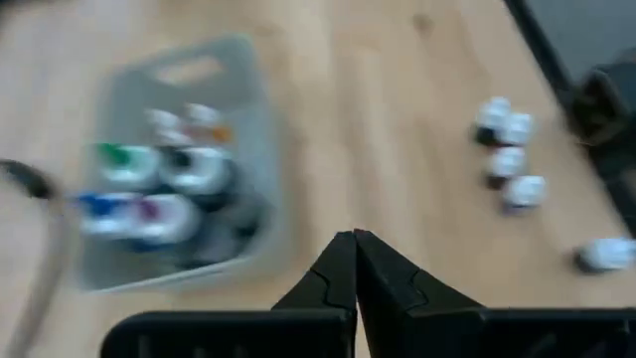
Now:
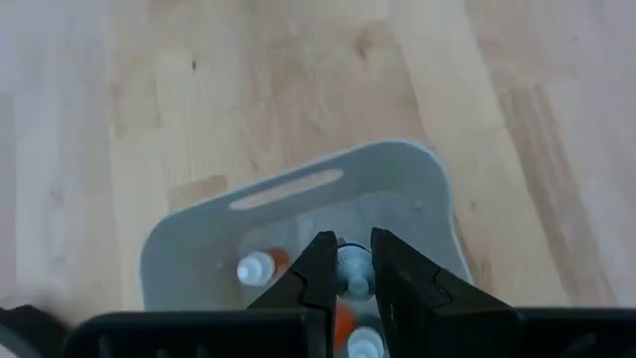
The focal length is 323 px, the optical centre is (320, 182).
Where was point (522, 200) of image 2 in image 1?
[329, 111]
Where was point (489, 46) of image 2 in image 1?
[331, 39]
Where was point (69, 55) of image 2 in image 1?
[95, 37]
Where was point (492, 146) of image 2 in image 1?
[320, 86]
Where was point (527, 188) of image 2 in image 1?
[333, 106]
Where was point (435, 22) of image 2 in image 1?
[306, 28]
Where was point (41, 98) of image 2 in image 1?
[70, 59]
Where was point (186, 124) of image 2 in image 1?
hidden
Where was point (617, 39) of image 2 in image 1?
[394, 38]
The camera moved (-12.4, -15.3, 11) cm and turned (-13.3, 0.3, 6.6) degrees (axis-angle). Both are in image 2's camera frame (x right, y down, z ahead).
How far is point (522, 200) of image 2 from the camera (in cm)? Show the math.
Match in image 1: (329, 111)
Lens distortion: small
Corrected for the turn = (329, 111) rotated by (13.3, -0.3, -6.6) degrees = (315, 26)
Shift in x = 315 - 522 = -207 px
Pixels from centre = 315 - 320 = -5 px
Depth = (focal length · move right - pixels from centre · move ahead) / shift = (323 · (-12.4) - (-5) · 11) / (-207) = (-4005.2 - (-55)) / (-207) = -3950.2 / (-207) = 19.1 cm
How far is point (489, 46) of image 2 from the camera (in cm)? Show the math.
Match in image 1: (331, 39)
Lens distortion: small
Corrected for the turn = (331, 39) rotated by (13.3, -0.3, -6.6) degrees = (307, -63)
Shift in x = 307 - 489 = -182 px
Pixels from centre = 307 - 320 = -13 px
Depth = (focal length · move right - pixels from centre · move ahead) / shift = (323 · (-12.4) - (-13) · 11) / (-182) = (-4005.2 - (-143)) / (-182) = -3862.2 / (-182) = 21.2 cm
